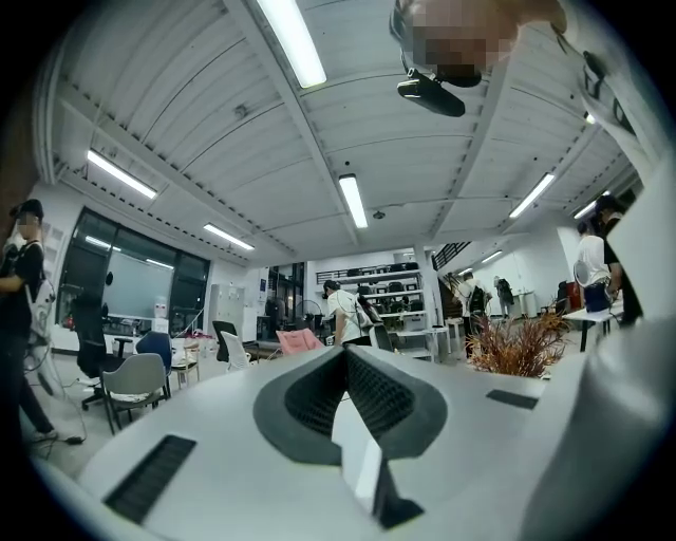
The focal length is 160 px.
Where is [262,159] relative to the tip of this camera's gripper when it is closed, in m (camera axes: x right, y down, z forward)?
(-0.998, -1.424, 1.528)

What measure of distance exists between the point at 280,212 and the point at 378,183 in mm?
1783

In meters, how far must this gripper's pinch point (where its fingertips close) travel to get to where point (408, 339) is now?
3.88

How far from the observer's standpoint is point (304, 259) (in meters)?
4.39

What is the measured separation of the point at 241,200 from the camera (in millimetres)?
2285

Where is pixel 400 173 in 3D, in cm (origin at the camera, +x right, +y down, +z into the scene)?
(83.5, -134.9, 199.4)

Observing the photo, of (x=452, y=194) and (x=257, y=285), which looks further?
(x=257, y=285)

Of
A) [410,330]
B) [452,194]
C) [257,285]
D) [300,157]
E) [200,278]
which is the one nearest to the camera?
[300,157]

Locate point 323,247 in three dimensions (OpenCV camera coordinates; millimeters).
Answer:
(-496, -575, 4306)

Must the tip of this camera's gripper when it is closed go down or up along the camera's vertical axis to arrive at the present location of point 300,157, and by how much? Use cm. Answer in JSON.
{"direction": "up", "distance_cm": 142.5}

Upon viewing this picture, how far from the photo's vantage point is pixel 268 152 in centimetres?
156.6

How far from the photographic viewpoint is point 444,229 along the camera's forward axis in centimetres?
346.8

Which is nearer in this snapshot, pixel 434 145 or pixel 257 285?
pixel 434 145

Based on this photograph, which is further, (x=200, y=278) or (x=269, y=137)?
(x=200, y=278)

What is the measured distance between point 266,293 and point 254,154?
391.1 cm

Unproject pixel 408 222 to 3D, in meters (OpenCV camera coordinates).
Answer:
(1.434, -1.005, 3.236)

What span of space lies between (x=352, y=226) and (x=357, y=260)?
2.04 metres

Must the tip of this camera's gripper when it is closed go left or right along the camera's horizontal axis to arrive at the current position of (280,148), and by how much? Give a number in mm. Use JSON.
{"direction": "left", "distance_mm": 727}

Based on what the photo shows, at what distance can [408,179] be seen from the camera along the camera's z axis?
2074 millimetres

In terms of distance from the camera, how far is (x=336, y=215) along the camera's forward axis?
9.369 feet

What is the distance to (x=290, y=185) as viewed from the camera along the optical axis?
2134 mm

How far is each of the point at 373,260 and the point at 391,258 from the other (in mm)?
562

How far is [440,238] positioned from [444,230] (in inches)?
8.01

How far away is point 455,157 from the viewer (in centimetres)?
161.5

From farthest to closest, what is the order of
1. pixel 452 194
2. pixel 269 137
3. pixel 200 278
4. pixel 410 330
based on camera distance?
pixel 200 278, pixel 410 330, pixel 452 194, pixel 269 137

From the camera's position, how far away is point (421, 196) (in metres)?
2.42

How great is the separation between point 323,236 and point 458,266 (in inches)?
197.67
